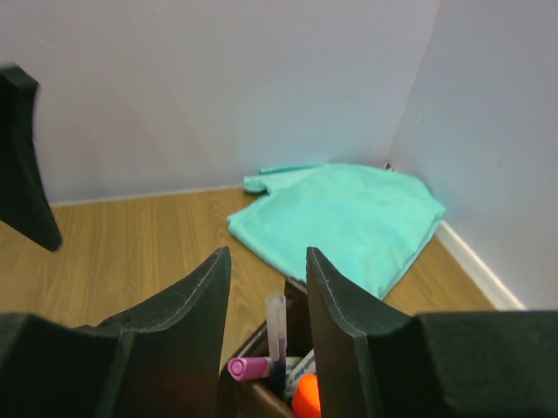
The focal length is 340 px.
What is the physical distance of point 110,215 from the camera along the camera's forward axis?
494 millimetres

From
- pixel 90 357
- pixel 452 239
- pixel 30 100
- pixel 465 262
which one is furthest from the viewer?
pixel 452 239

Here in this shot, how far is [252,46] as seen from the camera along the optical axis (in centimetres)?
47.4

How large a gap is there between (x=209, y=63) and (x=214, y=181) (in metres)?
0.204

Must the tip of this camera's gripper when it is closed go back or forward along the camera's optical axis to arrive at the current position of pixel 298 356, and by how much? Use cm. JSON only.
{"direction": "forward", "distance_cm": 11.6}

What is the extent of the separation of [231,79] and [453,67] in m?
0.331

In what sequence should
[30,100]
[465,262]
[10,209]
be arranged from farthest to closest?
1. [465,262]
2. [10,209]
3. [30,100]

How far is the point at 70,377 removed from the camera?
4.4 centimetres

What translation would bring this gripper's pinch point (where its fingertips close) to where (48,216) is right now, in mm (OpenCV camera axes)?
(-163, -16, 97)

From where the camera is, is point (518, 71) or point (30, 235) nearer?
point (30, 235)

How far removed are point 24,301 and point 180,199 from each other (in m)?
0.234

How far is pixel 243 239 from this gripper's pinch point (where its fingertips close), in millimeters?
321

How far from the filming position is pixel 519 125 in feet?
1.387

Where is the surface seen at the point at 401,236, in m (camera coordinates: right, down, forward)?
(0.173, 0.037, 0.491)

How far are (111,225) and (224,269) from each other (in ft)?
1.342

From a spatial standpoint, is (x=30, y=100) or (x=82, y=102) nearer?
(x=30, y=100)

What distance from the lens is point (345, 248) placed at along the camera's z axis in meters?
0.472

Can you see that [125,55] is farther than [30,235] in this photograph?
Yes

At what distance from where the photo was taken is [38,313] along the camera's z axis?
0.372 metres

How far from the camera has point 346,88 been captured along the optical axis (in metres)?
0.560

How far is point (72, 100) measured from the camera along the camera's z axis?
0.454 meters

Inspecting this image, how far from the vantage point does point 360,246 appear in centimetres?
47.4

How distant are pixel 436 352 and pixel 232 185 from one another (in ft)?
1.976

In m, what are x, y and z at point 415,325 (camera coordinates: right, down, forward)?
(0.014, 0.012, 0.037)

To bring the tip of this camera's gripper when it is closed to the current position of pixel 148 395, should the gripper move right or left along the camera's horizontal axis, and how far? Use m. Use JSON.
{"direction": "left", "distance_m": 0.018}

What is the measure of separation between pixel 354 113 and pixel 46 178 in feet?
1.661

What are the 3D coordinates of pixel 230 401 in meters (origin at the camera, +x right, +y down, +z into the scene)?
(-0.035, 0.130, 0.231)
